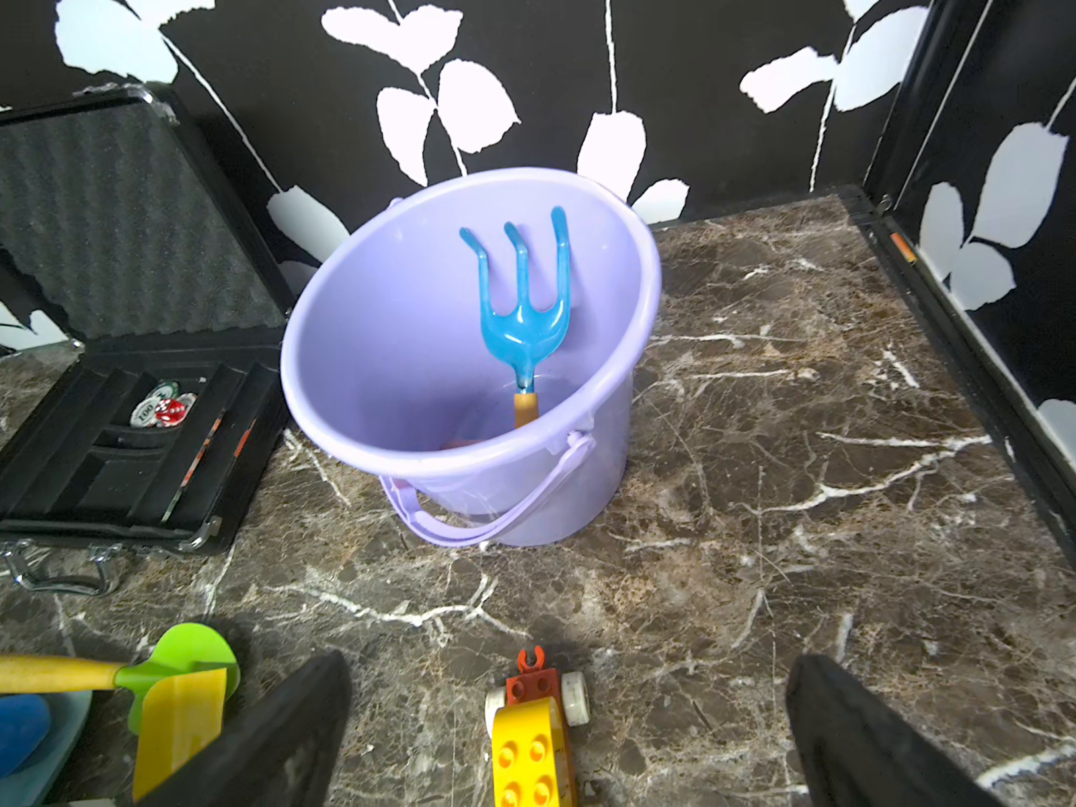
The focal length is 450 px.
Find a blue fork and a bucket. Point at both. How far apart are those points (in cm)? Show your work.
Blue fork: pixel (522, 334), depth ≈ 32.6 cm
Bucket: pixel (396, 385), depth ≈ 33.5 cm
Gap across the image ≈ 10.0 cm
Depth gap = 33.5 - 32.6 = 0.9 cm
Distance = √(gap across the image² + depth gap²) = √(10.0² + 0.9²) = 10.0 cm
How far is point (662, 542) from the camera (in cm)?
34.0
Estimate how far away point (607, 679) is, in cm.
29.9
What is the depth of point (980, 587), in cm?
29.0
